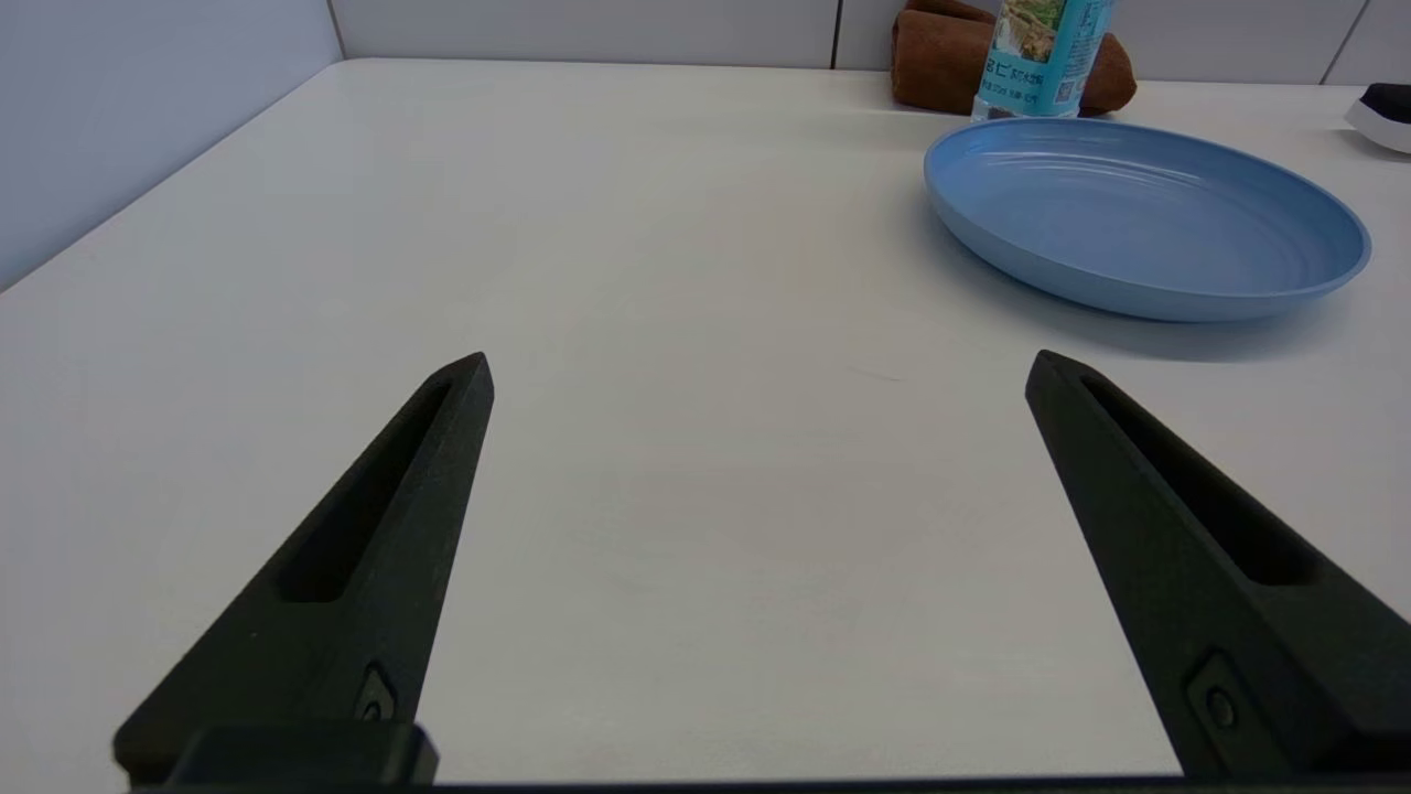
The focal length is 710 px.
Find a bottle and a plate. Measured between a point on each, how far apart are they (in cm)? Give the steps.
Bottle: at (1016, 84), depth ≈ 45.2 cm
Plate: at (1159, 227), depth ≈ 38.2 cm
Gap in the image plane ≈ 11.9 cm
Depth gap = 45.2 − 38.2 = 7.0 cm
Distance = √(gap in the image plane² + depth gap²) = √(11.9² + 7.0²) = 13.8 cm
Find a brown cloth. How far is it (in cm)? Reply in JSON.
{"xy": [943, 31], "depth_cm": 51.0}
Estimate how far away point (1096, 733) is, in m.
0.18
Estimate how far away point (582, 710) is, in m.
0.18
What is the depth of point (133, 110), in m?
0.38
